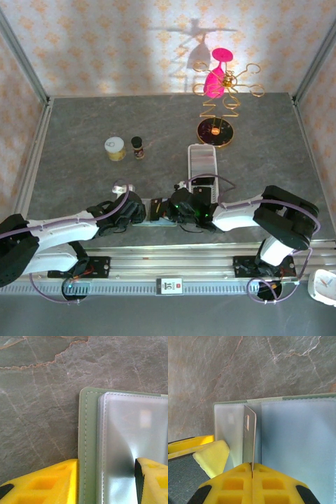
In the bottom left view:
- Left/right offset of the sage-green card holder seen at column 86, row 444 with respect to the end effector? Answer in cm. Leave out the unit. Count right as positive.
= -1.3
